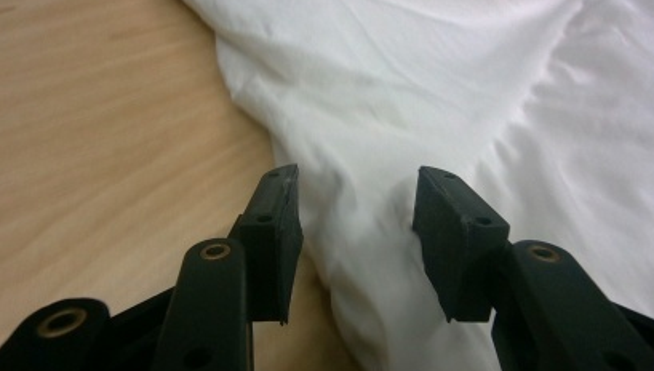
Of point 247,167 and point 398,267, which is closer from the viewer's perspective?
point 398,267

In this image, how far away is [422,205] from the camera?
0.344 ft

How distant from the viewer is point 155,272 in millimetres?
120

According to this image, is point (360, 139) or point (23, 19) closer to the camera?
point (360, 139)

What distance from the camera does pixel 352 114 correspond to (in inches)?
6.61

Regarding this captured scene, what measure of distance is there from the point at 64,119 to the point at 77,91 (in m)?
0.02

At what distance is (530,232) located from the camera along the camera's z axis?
0.428 feet

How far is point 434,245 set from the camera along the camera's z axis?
9.4 centimetres

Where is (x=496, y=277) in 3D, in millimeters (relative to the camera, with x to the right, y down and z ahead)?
(36, 20, 74)

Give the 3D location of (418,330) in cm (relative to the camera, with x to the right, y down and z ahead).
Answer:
(2.4, 3.9, 9.3)

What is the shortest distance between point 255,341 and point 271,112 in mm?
98

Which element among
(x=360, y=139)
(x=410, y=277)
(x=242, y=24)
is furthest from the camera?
(x=242, y=24)

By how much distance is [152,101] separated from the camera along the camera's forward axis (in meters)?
0.17

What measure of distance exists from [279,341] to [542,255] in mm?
81

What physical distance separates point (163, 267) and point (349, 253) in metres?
0.07

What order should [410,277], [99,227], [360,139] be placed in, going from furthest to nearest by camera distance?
1. [360,139]
2. [99,227]
3. [410,277]

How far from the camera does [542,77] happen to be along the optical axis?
0.20 metres

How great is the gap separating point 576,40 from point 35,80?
0.997 ft

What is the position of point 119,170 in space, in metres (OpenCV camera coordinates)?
(-0.085, -0.006, 0.142)

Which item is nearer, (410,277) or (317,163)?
(410,277)

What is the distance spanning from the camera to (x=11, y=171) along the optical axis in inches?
5.40

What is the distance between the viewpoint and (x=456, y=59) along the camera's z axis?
7.68 inches

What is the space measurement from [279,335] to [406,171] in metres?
0.08
